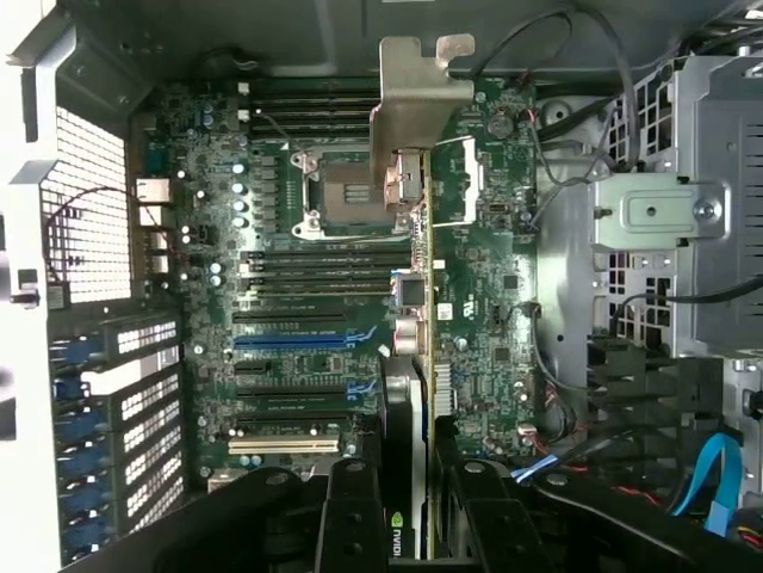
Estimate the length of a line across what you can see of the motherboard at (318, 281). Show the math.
Actual span ≈ 29.4 cm
Opposite edges: (161, 287), (534, 273)
Apparent span = √((534 - 161)² + (287 - 273)²) = 373 px
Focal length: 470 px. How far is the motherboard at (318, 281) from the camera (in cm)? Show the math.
Depth = focal length · actual span / apparent span = 470 · 29.4 / 373 = 37.0 cm
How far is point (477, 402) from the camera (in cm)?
37.9
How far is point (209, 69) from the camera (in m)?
0.350
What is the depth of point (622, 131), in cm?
36.0
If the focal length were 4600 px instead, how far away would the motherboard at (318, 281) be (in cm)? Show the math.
Depth = focal length · actual span / apparent span = 4600 · 29.4 / 373 = 362.6 cm
